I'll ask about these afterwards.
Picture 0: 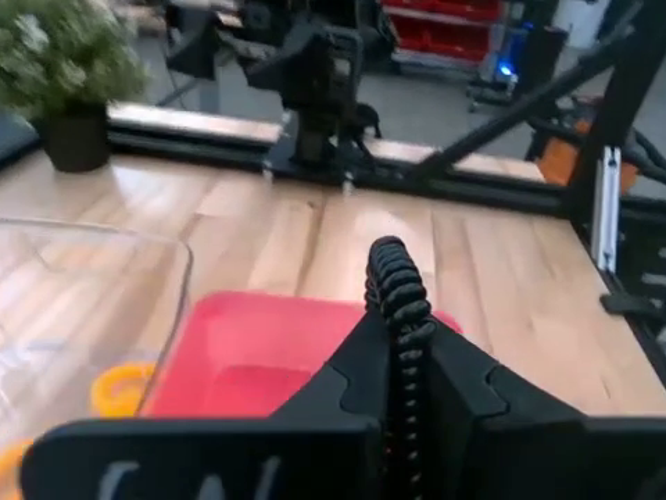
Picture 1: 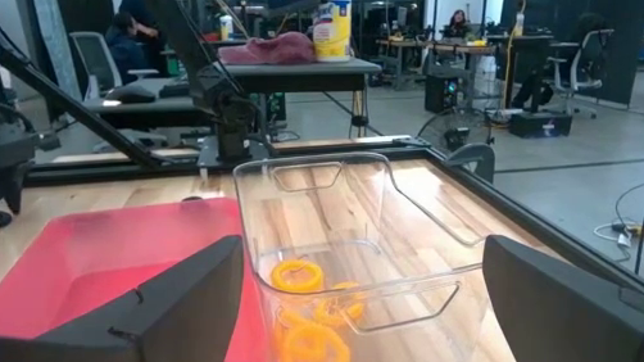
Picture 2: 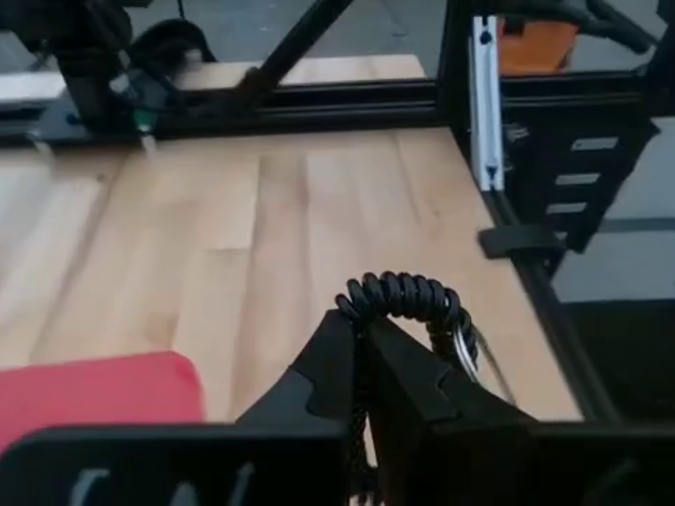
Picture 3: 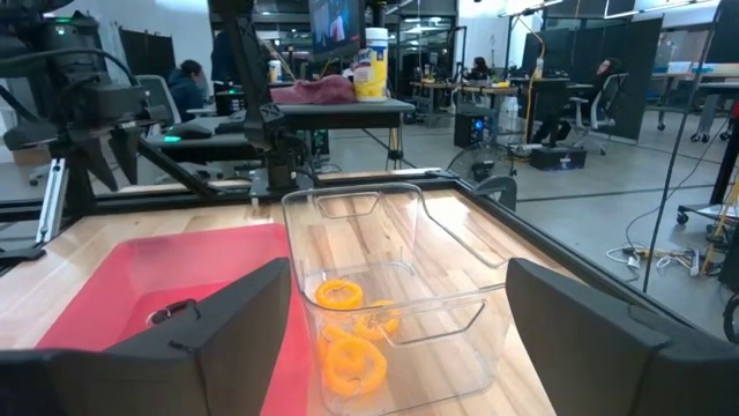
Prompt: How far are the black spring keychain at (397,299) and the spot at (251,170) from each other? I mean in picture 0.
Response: Somewhere around 560mm.

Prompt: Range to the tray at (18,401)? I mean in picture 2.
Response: I'd say 207mm.

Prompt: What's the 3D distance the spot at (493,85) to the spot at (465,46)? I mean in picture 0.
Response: Estimated: 396mm.

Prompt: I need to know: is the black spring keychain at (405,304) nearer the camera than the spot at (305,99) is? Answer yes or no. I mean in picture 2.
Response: yes

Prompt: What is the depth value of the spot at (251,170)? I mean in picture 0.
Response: Its depth is about 626mm.

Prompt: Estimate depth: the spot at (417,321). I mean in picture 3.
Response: That's 258mm.

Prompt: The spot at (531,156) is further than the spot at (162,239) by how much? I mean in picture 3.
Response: The spot at (531,156) is 3826mm farther back.

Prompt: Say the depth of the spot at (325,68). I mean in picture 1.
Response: Maybe 1051mm.

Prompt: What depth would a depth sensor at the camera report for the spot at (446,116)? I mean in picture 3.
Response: 5679mm.

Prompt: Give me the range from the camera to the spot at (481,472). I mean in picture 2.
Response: The depth is 44mm.

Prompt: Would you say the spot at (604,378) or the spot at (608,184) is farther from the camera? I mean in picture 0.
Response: It's the spot at (608,184).

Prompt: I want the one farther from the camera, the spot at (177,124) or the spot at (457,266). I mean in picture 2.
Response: The spot at (177,124) sits farther back.

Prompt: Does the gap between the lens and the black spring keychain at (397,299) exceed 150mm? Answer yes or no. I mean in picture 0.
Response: no

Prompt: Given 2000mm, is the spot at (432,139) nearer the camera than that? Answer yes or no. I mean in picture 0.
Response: no

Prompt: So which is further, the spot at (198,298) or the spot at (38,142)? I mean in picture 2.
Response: The spot at (38,142) is further away.

